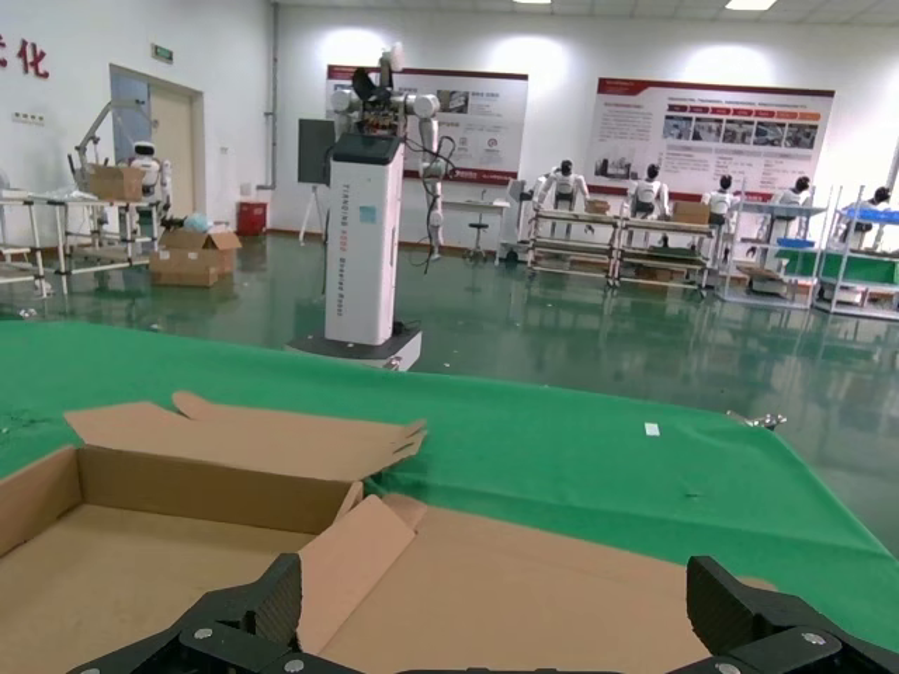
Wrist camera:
Query: Ignore everything else; how wide is the box at [110, 183], in meters? Reply in plain English.
Result: Best guess: 0.29 m.
Query: what depth is the box at [110, 183] at
Measure in meters. Reply in plain English.
Result: 4.71 m, roughly.
